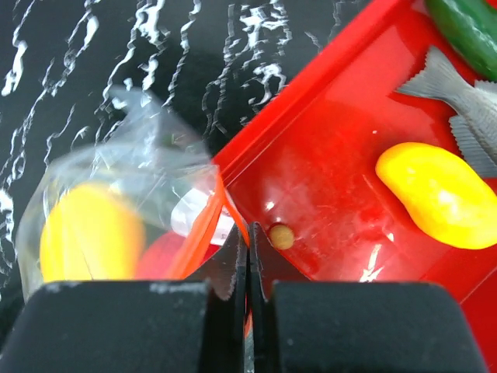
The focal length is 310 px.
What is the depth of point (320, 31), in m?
0.301
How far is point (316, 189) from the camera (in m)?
0.302
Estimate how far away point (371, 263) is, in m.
0.306
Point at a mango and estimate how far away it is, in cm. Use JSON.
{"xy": [439, 190], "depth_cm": 25.4}
